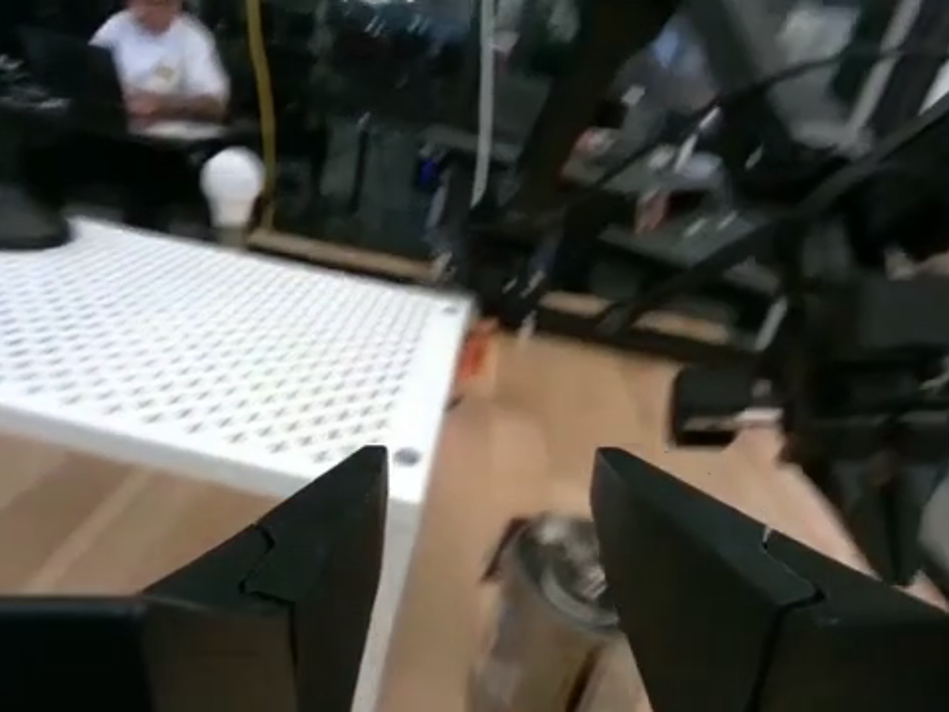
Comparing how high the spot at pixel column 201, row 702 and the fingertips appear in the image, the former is lower.
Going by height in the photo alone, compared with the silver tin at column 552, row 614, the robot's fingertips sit higher.
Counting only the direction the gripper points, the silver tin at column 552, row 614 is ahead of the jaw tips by 10.9 centimetres.
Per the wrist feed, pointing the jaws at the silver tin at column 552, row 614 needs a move down.
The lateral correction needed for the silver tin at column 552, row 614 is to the right.
